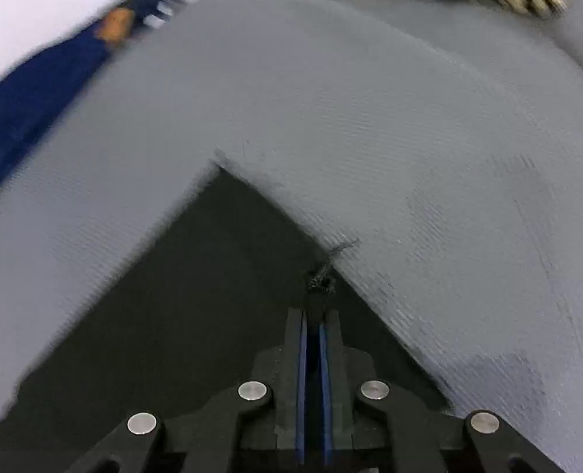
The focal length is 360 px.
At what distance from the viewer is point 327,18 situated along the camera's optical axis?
0.309m

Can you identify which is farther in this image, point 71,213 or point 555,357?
point 71,213

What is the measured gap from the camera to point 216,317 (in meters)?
0.220

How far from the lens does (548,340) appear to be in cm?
15.3

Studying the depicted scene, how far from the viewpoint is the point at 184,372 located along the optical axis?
212mm

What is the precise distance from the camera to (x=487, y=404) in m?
0.152

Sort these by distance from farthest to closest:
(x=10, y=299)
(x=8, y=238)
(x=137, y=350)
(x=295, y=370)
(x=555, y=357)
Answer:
(x=8, y=238) → (x=10, y=299) → (x=137, y=350) → (x=555, y=357) → (x=295, y=370)

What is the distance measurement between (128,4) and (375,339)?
0.515 m

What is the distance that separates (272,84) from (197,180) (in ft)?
0.345

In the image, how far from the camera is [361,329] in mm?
189

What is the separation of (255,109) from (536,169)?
0.218 m

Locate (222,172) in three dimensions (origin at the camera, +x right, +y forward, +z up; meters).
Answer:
(-0.053, 0.266, 0.049)

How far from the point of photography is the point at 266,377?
0.297ft

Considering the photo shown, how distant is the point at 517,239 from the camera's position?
180 mm

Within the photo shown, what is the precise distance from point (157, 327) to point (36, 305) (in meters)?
0.168

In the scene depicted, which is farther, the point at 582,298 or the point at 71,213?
the point at 71,213

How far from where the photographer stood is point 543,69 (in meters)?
0.270

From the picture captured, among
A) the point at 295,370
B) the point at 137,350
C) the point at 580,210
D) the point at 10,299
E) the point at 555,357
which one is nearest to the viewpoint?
the point at 295,370

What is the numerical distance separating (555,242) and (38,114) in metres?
0.580

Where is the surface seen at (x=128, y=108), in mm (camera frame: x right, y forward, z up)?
(-182, 348, 139)

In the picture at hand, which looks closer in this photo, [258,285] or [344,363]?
[344,363]

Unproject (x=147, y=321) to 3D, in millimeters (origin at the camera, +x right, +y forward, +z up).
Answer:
(-102, 235, -60)
